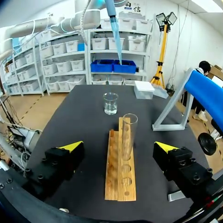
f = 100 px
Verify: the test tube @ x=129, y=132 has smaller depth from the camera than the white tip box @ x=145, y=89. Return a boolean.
true
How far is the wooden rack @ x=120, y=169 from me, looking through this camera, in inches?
7.1 in
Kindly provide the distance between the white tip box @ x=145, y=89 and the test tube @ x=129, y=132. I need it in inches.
17.5 in
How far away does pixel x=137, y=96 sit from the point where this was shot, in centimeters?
55.6 cm
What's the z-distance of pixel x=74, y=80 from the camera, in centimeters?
195.4 cm
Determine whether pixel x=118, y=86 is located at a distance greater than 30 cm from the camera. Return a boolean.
true
